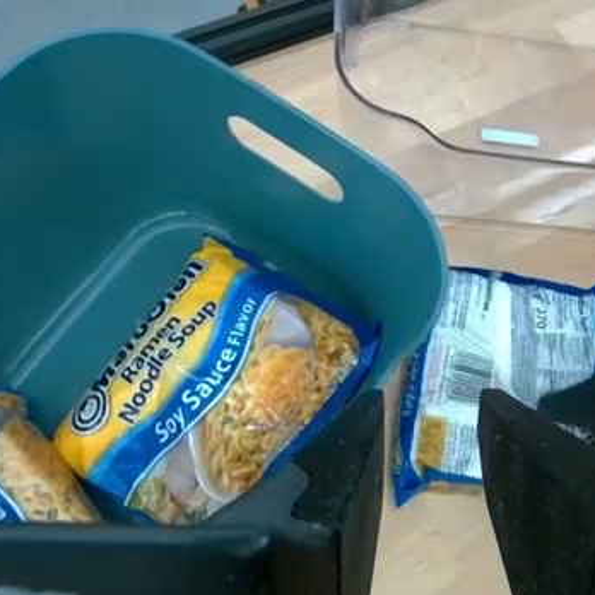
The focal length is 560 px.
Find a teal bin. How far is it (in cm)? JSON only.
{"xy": [9, 245], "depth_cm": 25.4}
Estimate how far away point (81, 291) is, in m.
0.31
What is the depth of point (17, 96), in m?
0.22
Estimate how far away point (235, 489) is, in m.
0.26
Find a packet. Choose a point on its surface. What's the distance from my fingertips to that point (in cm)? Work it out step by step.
Where the fingertips would meet: pixel (428, 410), depth: about 11.0 cm
Packet: pixel (241, 365), depth: about 26.9 cm
Ahead = object depth - fingertip depth = 26.9 - 11.0 = 15.9 cm
Right of the fingertips: about -7.6 cm
Down from the fingertips: about 0.6 cm
Total distance = sqrt(ahead^2 + right^2 + down^2) = sqrt(15.9^2 + (-7.6)^2 + 0.6^2) = 17.6 cm
